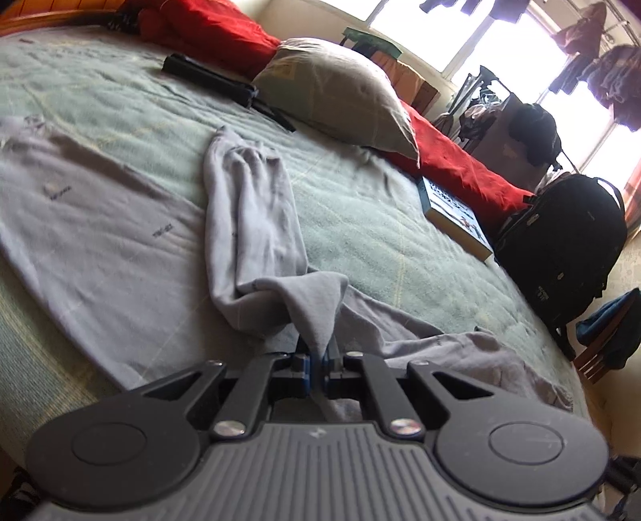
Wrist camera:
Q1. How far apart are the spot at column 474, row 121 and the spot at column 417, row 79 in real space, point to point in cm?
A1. ~43.5 cm

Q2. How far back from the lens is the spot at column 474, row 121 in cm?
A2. ~146.5 cm

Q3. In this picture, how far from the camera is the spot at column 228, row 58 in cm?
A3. ~63.8 cm

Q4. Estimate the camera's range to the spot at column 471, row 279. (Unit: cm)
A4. ~45.1 cm

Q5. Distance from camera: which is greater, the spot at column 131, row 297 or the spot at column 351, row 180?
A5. the spot at column 351, row 180

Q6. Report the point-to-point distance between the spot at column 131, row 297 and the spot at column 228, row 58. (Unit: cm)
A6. ~78.7 cm

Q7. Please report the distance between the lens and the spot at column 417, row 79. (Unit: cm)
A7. ~148.9 cm

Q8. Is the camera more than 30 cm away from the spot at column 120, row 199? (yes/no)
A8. no

